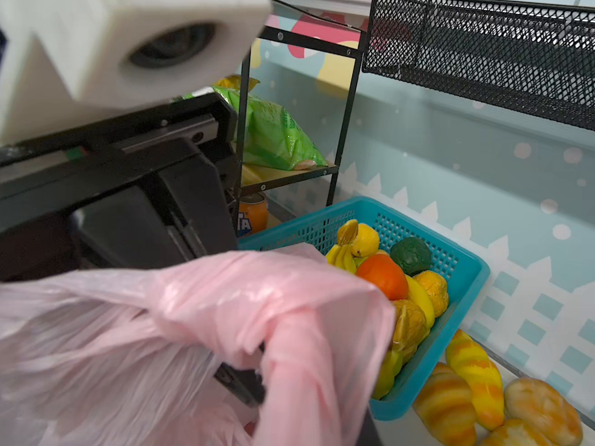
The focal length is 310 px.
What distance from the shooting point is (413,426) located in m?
0.350

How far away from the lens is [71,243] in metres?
0.103

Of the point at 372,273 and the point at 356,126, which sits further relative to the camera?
the point at 356,126

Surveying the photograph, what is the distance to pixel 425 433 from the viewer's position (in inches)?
13.65

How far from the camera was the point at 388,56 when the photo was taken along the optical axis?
34.8 cm

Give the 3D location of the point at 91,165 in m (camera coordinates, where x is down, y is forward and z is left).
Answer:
(-0.018, 0.104, 0.065)

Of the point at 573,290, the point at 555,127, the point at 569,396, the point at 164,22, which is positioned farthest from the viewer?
the point at 569,396

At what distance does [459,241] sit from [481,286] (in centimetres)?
10.5

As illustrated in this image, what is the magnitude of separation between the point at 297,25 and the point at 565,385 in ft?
2.561

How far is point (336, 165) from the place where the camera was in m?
0.512

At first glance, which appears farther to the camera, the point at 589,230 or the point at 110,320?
the point at 589,230

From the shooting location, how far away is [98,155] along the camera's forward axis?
0.350 feet

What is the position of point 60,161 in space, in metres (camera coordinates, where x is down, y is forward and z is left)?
(-0.018, 0.102, 0.073)

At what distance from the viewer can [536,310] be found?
447 millimetres

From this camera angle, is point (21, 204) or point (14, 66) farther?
point (21, 204)

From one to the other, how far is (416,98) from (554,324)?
39.7cm

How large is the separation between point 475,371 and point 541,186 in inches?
10.19

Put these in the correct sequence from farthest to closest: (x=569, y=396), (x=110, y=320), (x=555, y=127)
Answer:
(x=569, y=396), (x=555, y=127), (x=110, y=320)

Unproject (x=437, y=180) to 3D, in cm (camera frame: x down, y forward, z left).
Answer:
(-6.9, 51.0, -24.6)

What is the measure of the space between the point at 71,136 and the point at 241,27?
7.7cm

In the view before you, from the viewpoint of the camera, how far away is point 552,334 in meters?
0.438

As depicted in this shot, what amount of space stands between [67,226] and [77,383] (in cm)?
4.1

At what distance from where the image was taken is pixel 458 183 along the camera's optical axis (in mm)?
484
